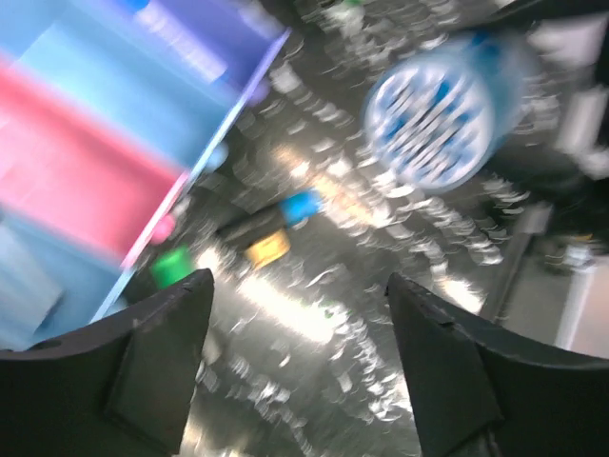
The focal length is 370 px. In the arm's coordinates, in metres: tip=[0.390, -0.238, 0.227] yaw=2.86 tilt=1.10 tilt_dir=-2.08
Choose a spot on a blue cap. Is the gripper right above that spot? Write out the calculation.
Blue cap: at (303, 205)
Where the gripper would land: (208, 290)
Error right in the image ≈ 0.085 m
Error up in the image ≈ 0.086 m
Image right, in the arm's axes = (cos(yaw), sin(yaw)) = (cos(2.86), sin(2.86)) = (-0.961, 0.278)
Image up, in the arm's axes = (-sin(yaw), cos(yaw)) = (-0.278, -0.961)
Move = error right · image right + error up · image up = 0.085 · (-0.961, 0.278) + 0.086 · (-0.278, -0.961) = (-0.106, -0.059) m
Target = tip + move = (0.390, -0.238) + (-0.106, -0.059) = (0.284, -0.297) m
Length of the move = √((-0.106)² + (-0.059)²) = 0.121 m
Lined up (within 0.02 m)? 0.121 ≥ 0.02, so no
